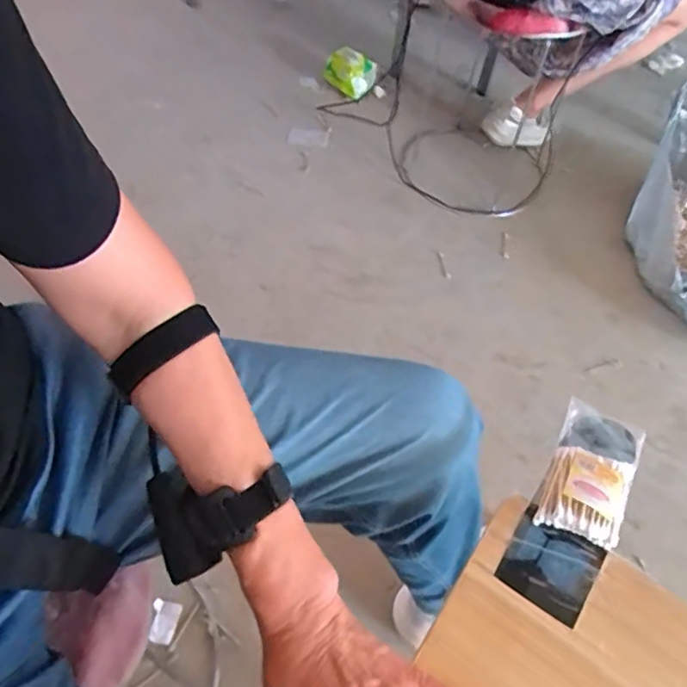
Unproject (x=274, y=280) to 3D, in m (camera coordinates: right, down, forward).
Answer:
(-0.148, -0.136, 1.265)

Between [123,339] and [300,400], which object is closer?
[123,339]

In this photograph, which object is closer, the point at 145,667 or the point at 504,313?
the point at 145,667

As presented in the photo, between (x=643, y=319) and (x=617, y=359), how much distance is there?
11.8cm

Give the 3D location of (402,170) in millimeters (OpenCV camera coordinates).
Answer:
(146, -428, 1458)

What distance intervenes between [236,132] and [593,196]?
916mm

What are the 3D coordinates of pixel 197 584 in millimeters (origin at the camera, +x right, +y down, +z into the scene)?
(-217, 358, 879)

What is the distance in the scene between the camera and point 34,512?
0.371 m

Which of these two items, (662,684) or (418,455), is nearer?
(662,684)

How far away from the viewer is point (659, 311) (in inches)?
48.25

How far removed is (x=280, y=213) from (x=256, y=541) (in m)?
1.109

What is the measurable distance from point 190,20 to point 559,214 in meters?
1.237

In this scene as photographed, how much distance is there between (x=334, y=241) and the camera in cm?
132.7

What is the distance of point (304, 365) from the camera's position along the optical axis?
501 millimetres

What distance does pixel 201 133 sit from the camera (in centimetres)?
151.6

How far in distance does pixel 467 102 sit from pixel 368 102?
0.306 meters

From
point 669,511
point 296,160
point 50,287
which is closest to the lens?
point 50,287

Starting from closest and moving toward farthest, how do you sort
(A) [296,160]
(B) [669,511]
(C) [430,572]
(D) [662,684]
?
(D) [662,684] < (C) [430,572] < (B) [669,511] < (A) [296,160]

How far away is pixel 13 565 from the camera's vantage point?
32.7cm

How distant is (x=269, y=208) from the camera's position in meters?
1.378

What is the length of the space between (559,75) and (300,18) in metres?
0.923

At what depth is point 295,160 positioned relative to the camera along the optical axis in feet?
4.775

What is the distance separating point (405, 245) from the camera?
1.314 meters
